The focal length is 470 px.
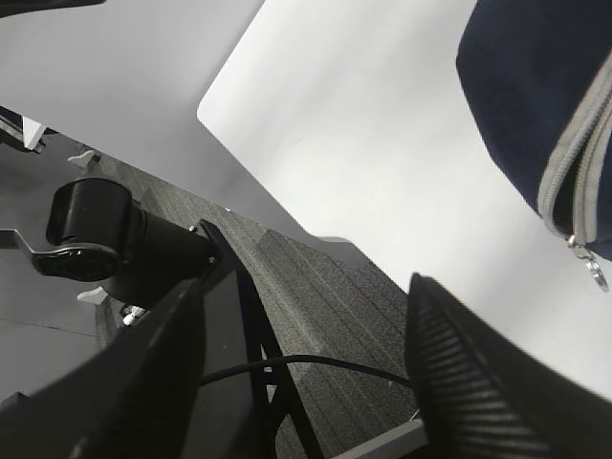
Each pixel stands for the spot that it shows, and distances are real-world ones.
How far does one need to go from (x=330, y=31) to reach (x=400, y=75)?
0.165 m

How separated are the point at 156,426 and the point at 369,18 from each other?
56.8 cm

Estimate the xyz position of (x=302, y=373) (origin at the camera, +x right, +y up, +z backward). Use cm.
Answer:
(-1.6, -47.8, -139.0)

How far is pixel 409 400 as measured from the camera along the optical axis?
1.153m

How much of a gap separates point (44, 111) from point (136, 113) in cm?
12.7

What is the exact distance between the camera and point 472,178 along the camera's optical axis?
39.5 cm

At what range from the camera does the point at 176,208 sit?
2286mm

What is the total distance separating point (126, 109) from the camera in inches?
28.82

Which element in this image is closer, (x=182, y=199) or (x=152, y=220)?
(x=152, y=220)

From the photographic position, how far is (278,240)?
1694 mm

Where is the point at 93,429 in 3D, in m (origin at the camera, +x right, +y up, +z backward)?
(-0.028, -0.028, -0.062)

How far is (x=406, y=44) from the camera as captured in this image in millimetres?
511

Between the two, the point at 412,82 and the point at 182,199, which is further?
the point at 182,199

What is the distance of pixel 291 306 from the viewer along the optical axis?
1.526 m

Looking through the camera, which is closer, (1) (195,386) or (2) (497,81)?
(1) (195,386)

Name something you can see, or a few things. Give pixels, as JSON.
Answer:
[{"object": "zip pull ring", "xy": [597, 275]}]

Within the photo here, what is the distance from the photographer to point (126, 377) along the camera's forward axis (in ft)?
0.250

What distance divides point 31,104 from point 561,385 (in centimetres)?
74.3
